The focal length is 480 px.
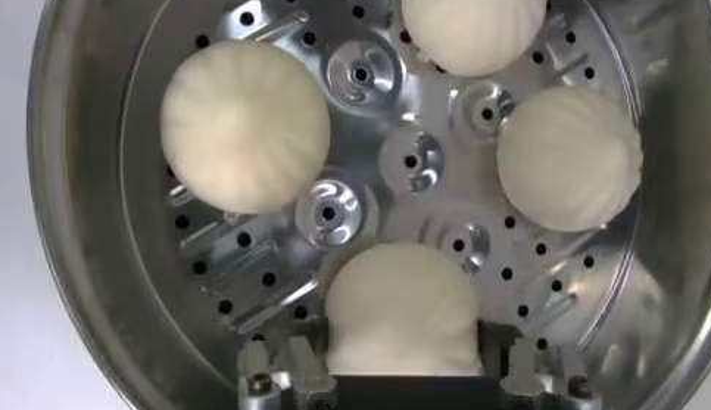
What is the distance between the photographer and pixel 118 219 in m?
0.214

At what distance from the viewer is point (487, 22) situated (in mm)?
227

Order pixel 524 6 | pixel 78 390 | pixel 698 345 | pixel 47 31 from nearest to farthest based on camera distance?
pixel 47 31 < pixel 698 345 < pixel 524 6 < pixel 78 390

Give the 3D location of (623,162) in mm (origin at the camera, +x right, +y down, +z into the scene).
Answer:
(132, -21, 230)

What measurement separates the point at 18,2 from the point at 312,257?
31.4 centimetres

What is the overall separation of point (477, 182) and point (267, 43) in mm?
132

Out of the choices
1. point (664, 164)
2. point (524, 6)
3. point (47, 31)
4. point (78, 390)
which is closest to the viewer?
point (47, 31)

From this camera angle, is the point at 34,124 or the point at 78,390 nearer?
the point at 34,124

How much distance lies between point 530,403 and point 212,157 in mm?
154

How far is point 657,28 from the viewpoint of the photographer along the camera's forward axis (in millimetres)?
239

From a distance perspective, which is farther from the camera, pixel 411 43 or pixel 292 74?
pixel 411 43

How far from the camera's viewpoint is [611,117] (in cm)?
23.4

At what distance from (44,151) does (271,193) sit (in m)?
0.087

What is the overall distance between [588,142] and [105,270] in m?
0.220

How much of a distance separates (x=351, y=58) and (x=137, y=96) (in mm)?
105

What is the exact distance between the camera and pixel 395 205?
255 mm

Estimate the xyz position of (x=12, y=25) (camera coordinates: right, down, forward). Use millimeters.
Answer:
(-253, -132, 370)

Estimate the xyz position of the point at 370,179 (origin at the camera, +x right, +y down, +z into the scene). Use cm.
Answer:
(0.8, -1.3, 25.3)

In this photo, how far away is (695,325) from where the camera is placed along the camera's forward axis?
7.98 inches

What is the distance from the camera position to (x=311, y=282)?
24.6 cm

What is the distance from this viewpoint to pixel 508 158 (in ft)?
0.831

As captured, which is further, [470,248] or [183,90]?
[470,248]

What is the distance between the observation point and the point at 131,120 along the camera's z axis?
0.227 meters
